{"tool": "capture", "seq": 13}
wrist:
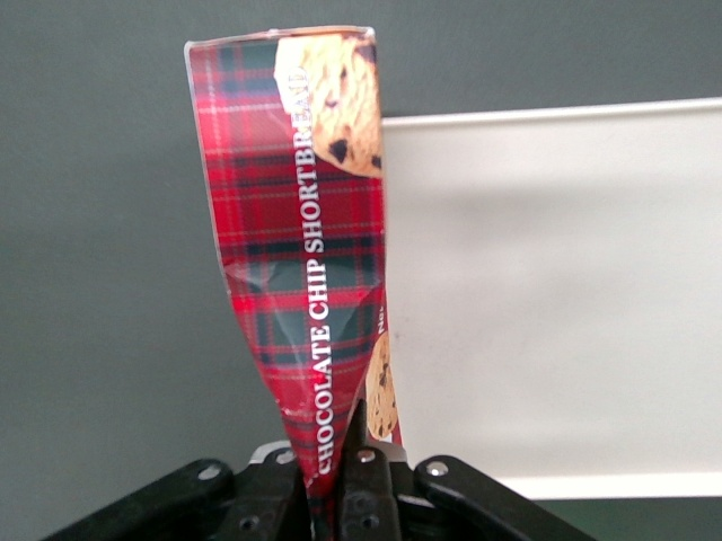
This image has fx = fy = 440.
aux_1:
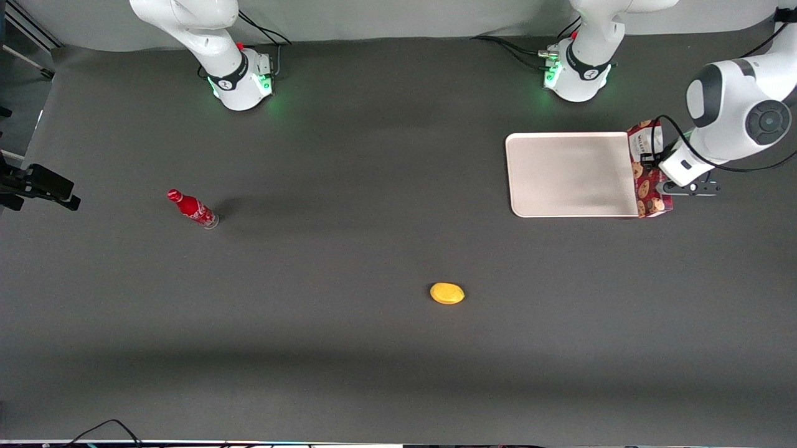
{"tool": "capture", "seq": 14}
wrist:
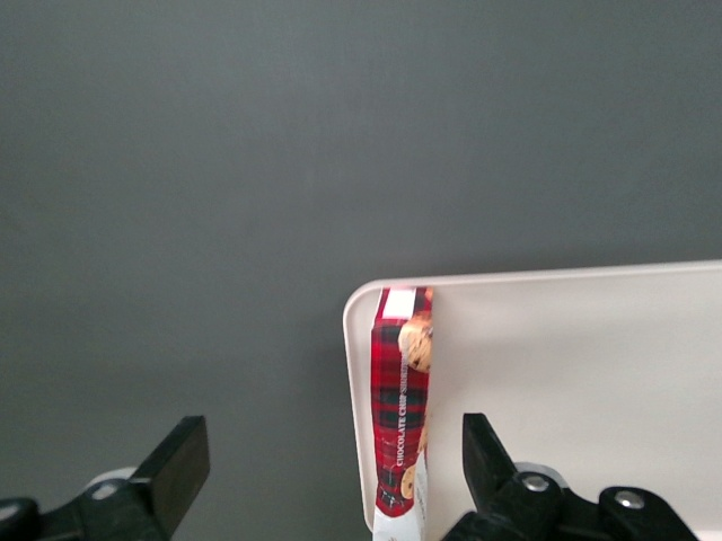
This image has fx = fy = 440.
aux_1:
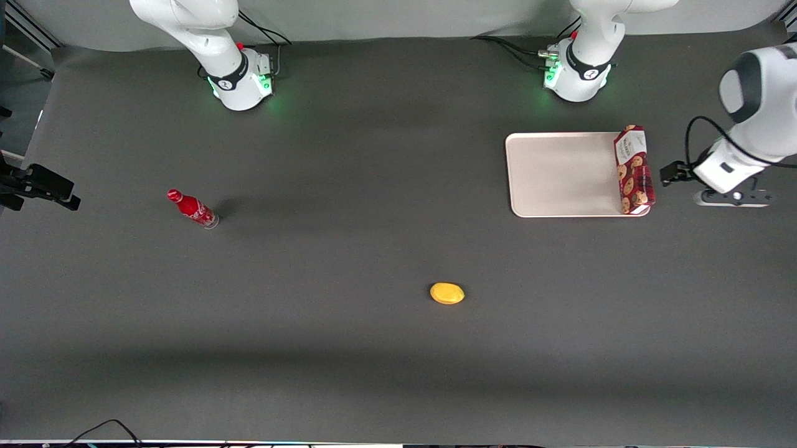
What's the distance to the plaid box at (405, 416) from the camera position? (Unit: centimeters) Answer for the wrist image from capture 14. Approx. 29.5 cm.
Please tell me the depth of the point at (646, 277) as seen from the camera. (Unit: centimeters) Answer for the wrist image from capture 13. Approx. 26.8 cm.
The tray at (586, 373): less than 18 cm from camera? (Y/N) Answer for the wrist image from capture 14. N.
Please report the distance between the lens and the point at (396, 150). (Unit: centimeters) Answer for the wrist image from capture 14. Approx. 34.4 cm.
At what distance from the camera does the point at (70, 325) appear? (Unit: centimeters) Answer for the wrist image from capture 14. Approx. 39.9 cm.
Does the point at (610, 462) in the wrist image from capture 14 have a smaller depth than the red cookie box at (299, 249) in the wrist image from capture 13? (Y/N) N.
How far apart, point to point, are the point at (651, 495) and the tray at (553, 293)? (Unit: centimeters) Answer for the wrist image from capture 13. Approx. 17.7 cm.
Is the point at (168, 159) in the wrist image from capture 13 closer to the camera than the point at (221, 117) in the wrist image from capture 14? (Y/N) Y.
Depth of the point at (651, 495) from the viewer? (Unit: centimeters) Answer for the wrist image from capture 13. Approx. 31.4 cm.
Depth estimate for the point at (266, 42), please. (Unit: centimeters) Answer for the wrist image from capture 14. Approx. 32.7 cm.
